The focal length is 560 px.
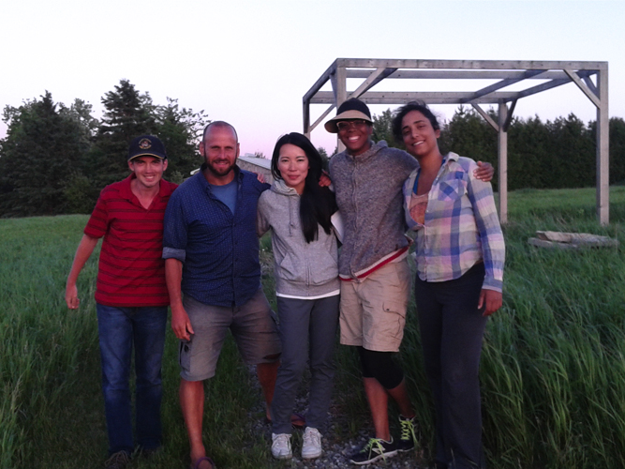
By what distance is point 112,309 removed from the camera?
321 cm

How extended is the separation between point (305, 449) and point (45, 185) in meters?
42.9

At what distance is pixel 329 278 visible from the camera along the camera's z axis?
3.11 m

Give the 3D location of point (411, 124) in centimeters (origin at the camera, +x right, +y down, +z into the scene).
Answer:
(51, -56, 289)

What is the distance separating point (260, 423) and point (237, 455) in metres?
0.67

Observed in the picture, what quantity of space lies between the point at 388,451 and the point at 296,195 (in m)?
1.51

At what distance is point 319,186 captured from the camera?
3199mm

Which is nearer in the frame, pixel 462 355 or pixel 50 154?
pixel 462 355

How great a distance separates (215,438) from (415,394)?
126 cm

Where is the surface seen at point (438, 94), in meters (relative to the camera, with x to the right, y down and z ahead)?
(2.44, -2.73, 10.99)

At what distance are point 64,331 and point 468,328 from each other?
3.37 m

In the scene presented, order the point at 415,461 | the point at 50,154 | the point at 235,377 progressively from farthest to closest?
the point at 50,154 → the point at 235,377 → the point at 415,461

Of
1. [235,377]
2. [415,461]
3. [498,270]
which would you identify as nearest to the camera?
[498,270]

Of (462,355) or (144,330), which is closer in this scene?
(462,355)

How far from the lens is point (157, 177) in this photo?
3268mm

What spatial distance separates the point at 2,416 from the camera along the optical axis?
3174mm

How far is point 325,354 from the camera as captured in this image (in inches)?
128

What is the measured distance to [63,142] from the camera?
42.7 metres

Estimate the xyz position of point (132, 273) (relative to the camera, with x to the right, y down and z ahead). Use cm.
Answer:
(-103, 22, 320)

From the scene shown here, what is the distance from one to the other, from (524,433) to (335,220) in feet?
4.77

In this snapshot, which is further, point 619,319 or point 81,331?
point 81,331

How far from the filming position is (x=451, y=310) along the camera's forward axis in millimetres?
2705

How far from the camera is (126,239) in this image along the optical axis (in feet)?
10.6
